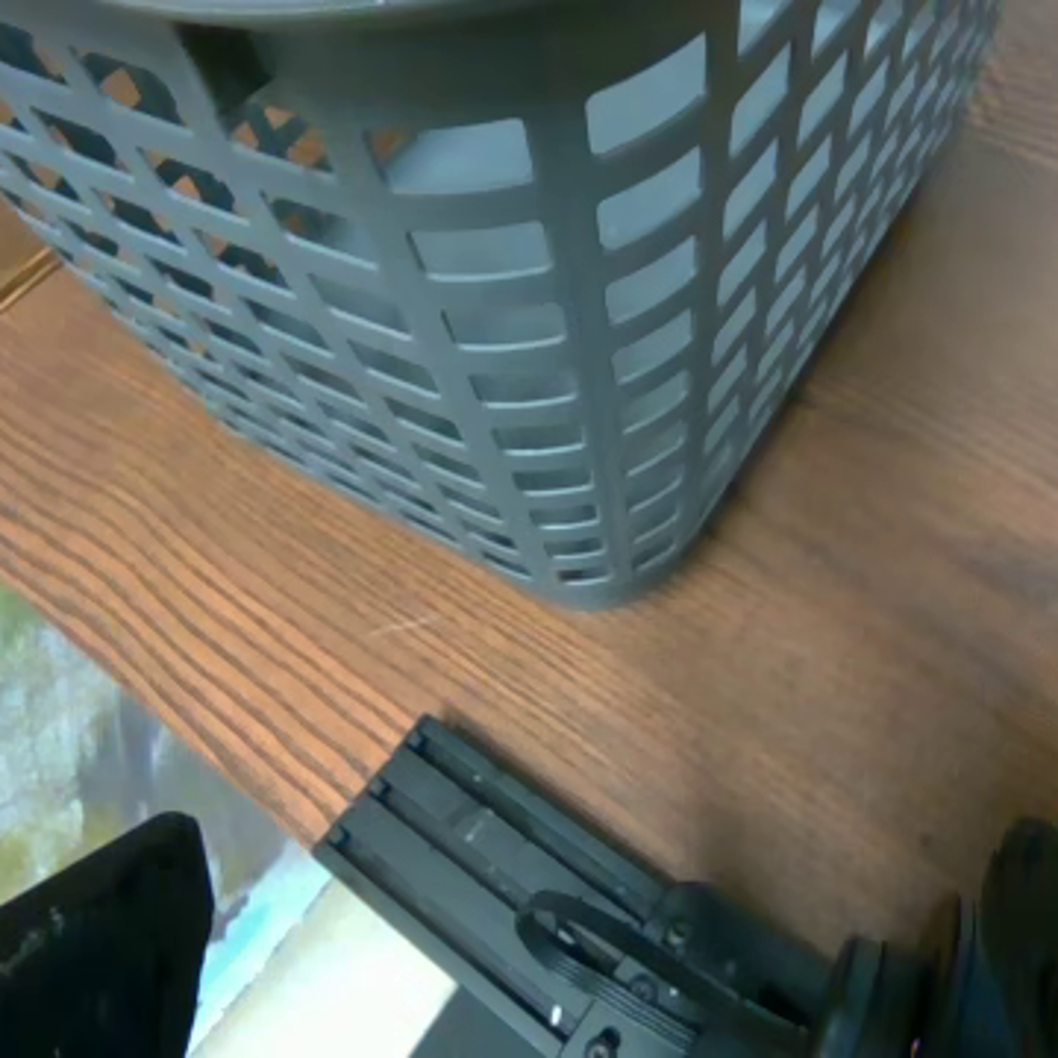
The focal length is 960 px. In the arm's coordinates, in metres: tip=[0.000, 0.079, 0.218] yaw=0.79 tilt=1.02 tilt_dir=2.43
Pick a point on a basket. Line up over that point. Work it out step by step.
Basket: at (474, 230)
Where the gripper would land: (666, 1041)
Error right in the image ≈ -0.023 m
Error up in the image ≈ 0.117 m
Image right, in the arm's axes = (cos(yaw), sin(yaw)) = (cos(0.79), sin(0.79)) = (0.704, 0.710)
Image up, in the arm's axes = (-sin(yaw), cos(yaw)) = (-0.710, 0.704)
Move = error right × image right + error up × image up = -0.023 × (0.704, 0.710) + 0.117 × (-0.710, 0.704) = (-0.099, 0.066) m
Target = tip + move = (0.000, 0.079) + (-0.099, 0.066) = (-0.099, 0.145) m
Distance to move = √((-0.099)² + 0.066²) = 0.119 m
Lined up already (within 0.02 m)? 0.119 ≥ 0.02, so no
